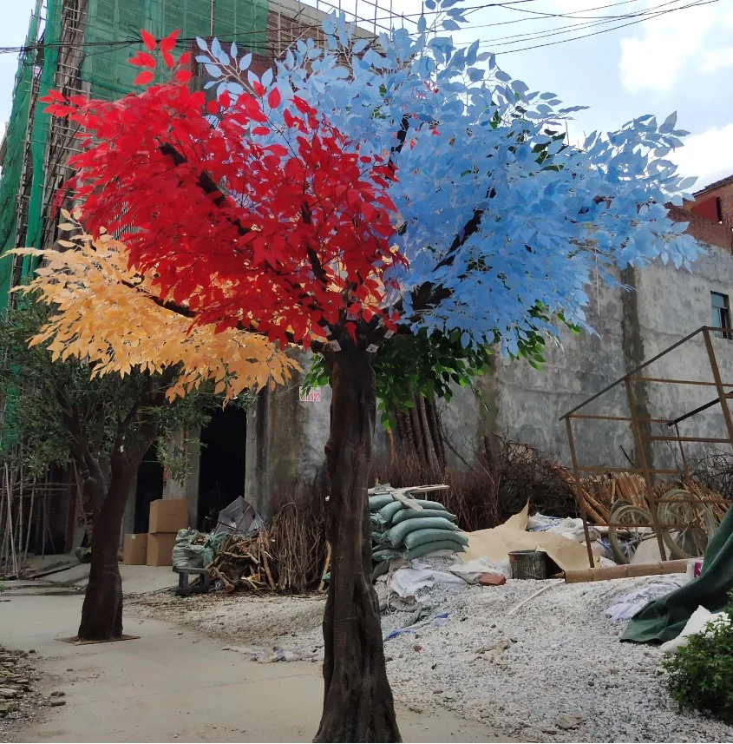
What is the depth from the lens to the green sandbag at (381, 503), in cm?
1021.1
